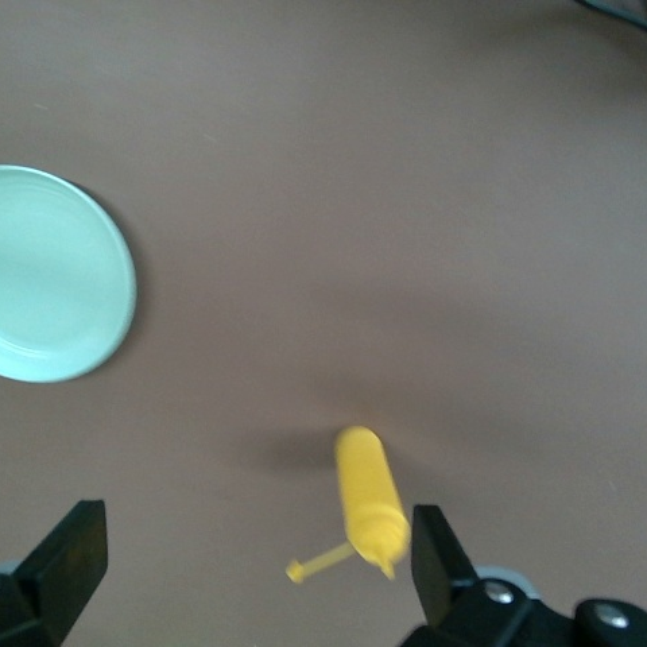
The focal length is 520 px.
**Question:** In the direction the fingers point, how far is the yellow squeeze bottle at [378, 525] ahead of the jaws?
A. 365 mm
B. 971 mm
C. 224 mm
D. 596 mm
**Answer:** C

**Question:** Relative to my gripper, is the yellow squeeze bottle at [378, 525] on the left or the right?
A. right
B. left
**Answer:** A

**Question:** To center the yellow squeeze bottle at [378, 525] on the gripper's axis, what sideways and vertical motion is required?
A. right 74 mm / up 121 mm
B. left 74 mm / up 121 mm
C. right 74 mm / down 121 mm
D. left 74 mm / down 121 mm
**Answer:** C

